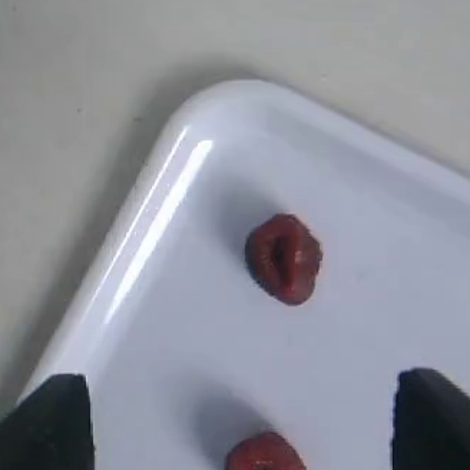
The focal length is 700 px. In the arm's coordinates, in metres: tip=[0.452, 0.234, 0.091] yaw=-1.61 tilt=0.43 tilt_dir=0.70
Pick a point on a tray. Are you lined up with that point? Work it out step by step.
Tray: pixel (446, 277)
Going straight down, the gripper lands at: (335, 320)
Gap right in the image ~ 0.033 m
Gap up in the image ~ 0.015 m
Image right, in the arm's axes = (cos(yaw), sin(yaw)) = (cos(-1.61), sin(-1.61)) = (-0.039, -0.999)
Image up, in the arm's axes = (-sin(yaw), cos(yaw)) = (0.999, -0.039)
Move = gap right * image right + gap up * image up = 0.033 * (-0.039, -0.999) + 0.015 * (0.999, -0.039) = (0.014, -0.034) m
Goal = tip + move = (0.452, 0.234) + (0.014, -0.034) = (0.466, 0.200) m
Distance to move = sqrt(0.014**2 + (-0.034)**2) = 0.037 m
Lined up (within 0.02 m)? 0.037 >= 0.02, so no
